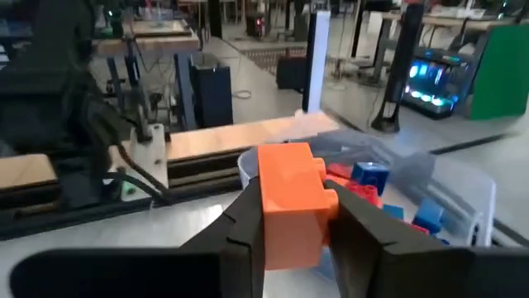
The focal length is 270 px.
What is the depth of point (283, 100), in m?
2.762
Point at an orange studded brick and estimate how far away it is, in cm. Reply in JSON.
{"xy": [288, 203], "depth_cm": 8.0}
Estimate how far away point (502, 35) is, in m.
2.109
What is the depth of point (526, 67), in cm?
232.4
